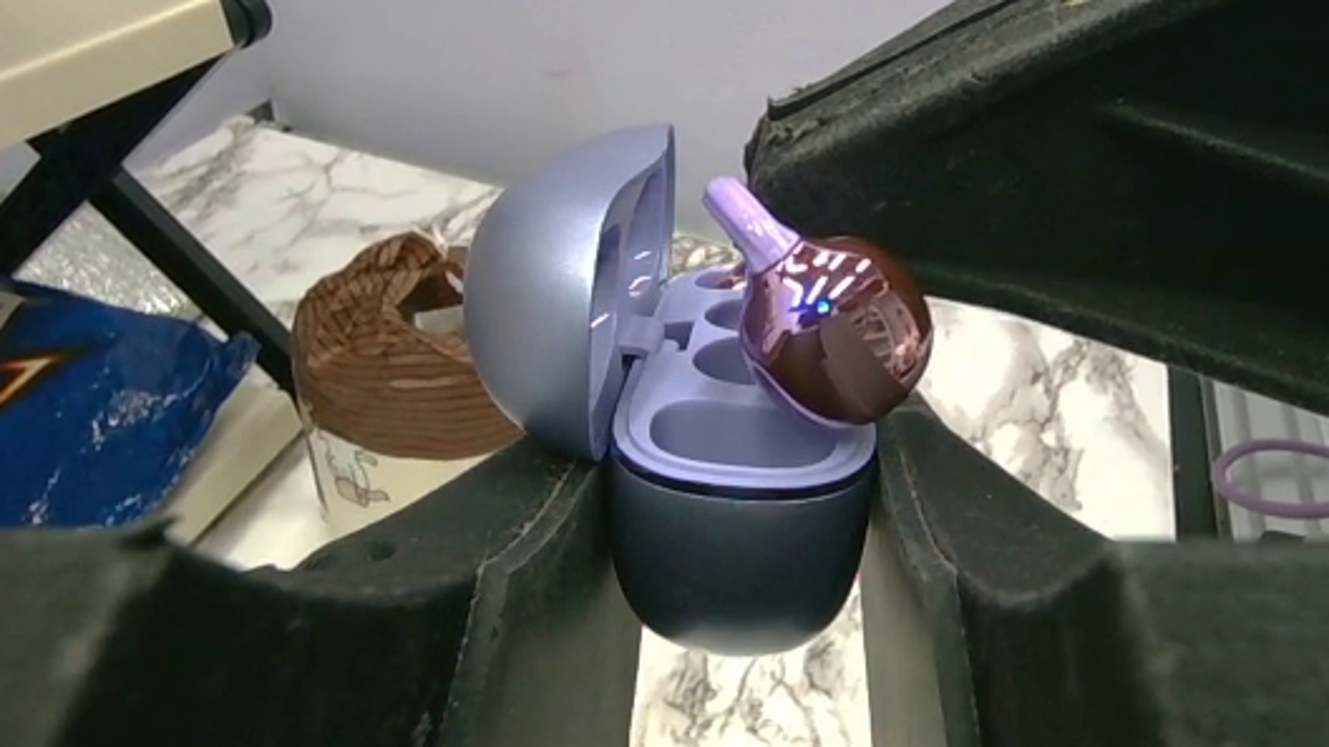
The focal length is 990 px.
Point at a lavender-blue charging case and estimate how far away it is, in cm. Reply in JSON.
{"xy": [615, 358], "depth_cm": 10.4}
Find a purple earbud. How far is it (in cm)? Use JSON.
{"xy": [836, 333], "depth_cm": 9.1}
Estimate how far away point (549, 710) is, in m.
0.09
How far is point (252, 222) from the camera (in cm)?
64.8
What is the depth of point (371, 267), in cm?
38.0
